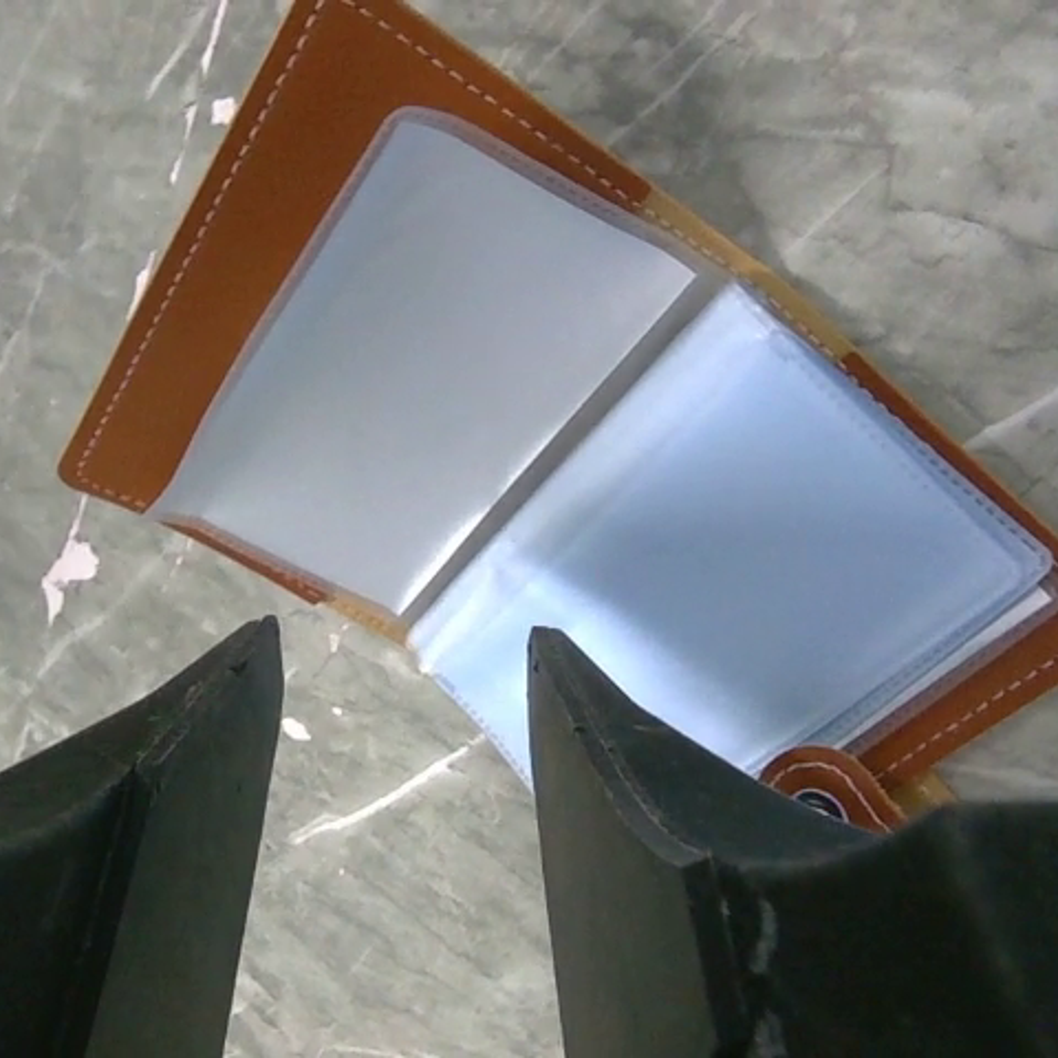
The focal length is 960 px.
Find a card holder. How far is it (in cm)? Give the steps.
Position in the image: (435, 292)
Endpoints: (189, 214), (995, 720)
Size in pixels = √((995 − 189)² + (720 − 214)²) = 952 px
True size ≈ 15.0 cm
Depth = focal length × true size ÷ size in pixels = 960 × 15.0 ÷ 952 = 15.1 cm
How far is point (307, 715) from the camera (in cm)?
23.3
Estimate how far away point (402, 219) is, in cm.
15.3
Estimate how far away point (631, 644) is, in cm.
17.5
